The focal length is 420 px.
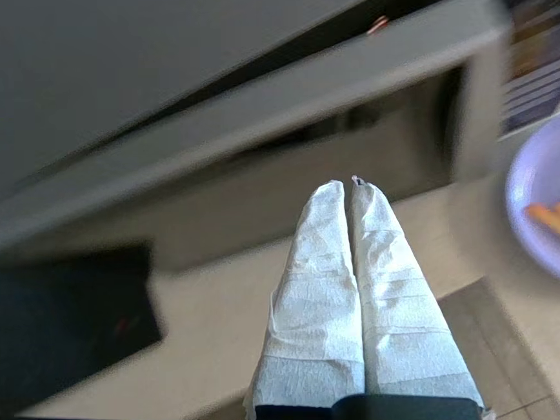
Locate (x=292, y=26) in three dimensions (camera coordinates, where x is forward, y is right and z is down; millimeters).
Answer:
(244, 8, -107)

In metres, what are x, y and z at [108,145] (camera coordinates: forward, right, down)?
(0.275, -0.110, -0.041)

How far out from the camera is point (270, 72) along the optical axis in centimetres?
24.9

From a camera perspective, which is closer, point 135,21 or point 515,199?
point 135,21

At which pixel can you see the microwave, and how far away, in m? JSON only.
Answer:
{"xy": [213, 133], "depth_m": 0.250}

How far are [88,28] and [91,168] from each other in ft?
0.339

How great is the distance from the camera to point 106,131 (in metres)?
0.275

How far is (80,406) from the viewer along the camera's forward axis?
547 millimetres

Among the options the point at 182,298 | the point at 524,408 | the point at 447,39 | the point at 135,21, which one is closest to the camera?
the point at 447,39

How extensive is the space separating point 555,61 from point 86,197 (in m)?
0.357

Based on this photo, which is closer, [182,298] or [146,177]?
[146,177]

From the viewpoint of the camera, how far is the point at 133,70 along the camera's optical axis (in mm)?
278

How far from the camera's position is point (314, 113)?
238 mm

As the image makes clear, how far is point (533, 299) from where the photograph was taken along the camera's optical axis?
1.363 ft

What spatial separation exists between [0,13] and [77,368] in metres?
0.428

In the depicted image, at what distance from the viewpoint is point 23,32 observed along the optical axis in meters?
0.321

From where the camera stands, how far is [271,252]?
496mm

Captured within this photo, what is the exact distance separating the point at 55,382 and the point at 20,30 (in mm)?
453
